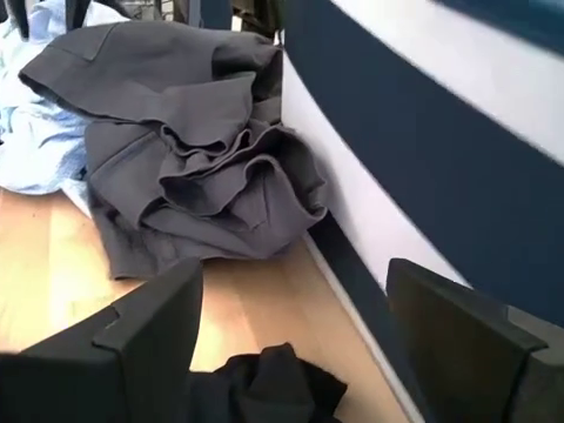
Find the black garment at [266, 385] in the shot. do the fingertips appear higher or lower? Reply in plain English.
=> The fingertips are higher in the shot.
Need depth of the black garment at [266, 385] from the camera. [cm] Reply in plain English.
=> I'd estimate 23.0 centimeters.
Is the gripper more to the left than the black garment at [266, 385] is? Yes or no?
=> No
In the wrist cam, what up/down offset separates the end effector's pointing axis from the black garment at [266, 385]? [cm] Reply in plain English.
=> Looks like 12.3 centimeters down.
